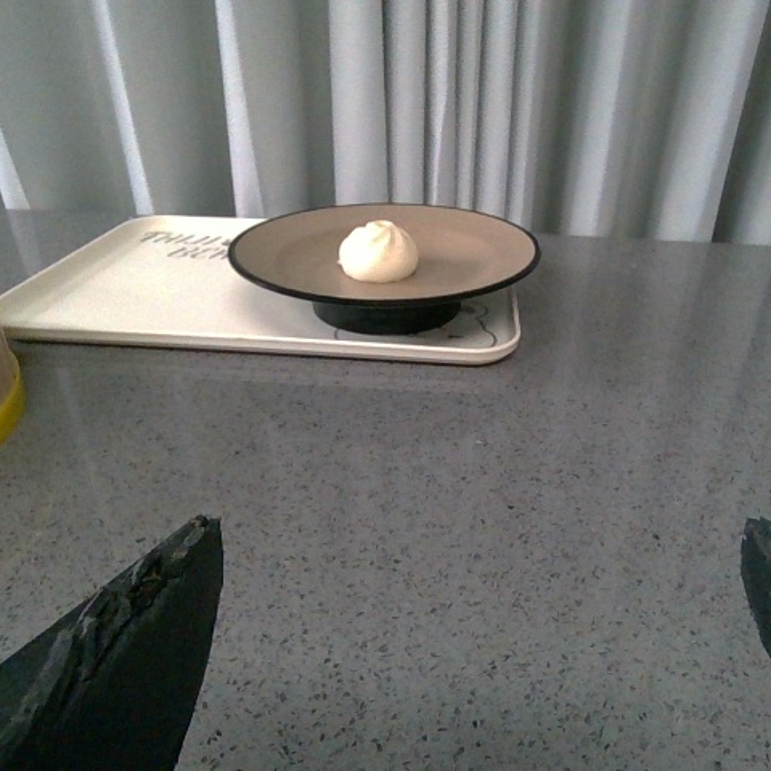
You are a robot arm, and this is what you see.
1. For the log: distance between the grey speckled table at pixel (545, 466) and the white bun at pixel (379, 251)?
~0.211 meters
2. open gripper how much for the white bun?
~0.057 meters
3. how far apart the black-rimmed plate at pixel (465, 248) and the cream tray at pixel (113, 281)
~0.299 meters
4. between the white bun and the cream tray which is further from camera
the cream tray
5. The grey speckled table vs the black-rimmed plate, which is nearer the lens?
the grey speckled table
